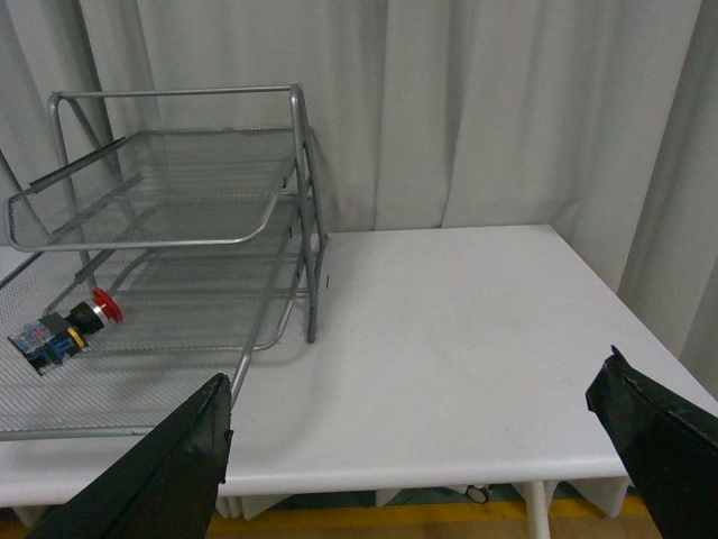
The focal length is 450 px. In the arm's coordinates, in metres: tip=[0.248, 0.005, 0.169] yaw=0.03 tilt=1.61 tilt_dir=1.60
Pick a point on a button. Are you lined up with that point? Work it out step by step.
Button: pixel (61, 330)
Where the gripper would land if it went straight down: below the picture
Gap right in the picture ≈ -0.267 m
Gap up in the picture ≈ 0.233 m
Picture right, in the arm's axes = (cos(yaw), sin(yaw)) = (cos(0.03), sin(0.03)) = (1.000, 0.030)
Picture up, in the arm's axes = (-sin(yaw), cos(yaw)) = (-0.030, 1.000)
Move = gap right × picture right + gap up × picture up = -0.267 × (1.000, 0.030) + 0.233 × (-0.030, 1.000) = (-0.274, 0.225) m
Goal = tip + move = (0.248, 0.005) + (-0.274, 0.225) = (-0.026, 0.230) m
Distance to move = √((-0.274)² + 0.225²) = 0.355 m
Lined up (within 0.02 m)? 0.355 ≥ 0.02, so no
